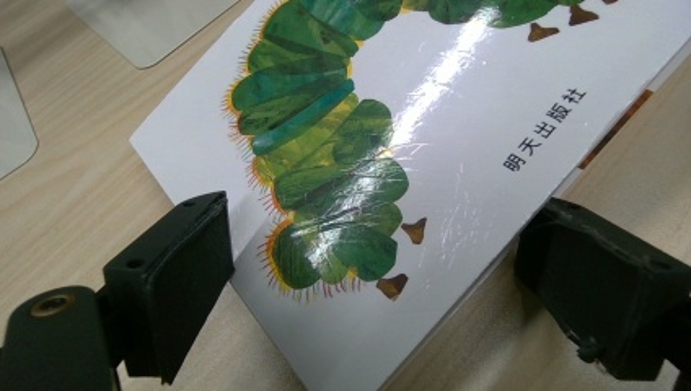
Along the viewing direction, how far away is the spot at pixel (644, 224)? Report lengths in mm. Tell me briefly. Maybe 101 millimetres.
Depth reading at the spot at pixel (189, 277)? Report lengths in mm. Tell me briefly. Looks like 71 millimetres.
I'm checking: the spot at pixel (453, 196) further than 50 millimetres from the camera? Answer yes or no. yes
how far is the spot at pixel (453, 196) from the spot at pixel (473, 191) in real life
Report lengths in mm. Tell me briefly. Roughly 4 millimetres in a straight line.
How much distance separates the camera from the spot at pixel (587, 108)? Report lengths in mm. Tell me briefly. Around 73 millimetres.
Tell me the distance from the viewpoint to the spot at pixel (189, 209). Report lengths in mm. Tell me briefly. Roughly 81 millimetres from the viewpoint.
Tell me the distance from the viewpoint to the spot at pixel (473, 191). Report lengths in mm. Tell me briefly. I'd say 76 millimetres.
